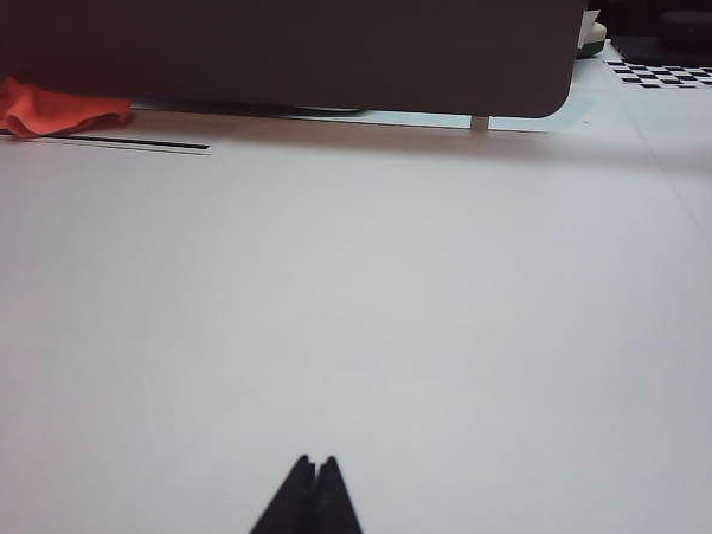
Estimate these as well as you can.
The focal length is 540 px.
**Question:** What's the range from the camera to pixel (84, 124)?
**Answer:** 719 millimeters

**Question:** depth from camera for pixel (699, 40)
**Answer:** 1010 millimeters

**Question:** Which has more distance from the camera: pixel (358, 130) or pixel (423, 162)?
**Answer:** pixel (358, 130)

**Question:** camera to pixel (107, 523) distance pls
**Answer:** 242 millimeters

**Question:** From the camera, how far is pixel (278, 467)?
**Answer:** 264 millimeters

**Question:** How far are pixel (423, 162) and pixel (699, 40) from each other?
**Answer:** 773 millimeters

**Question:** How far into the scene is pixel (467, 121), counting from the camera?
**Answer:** 724 millimeters

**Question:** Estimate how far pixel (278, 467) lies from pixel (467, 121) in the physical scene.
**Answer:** 577 millimeters

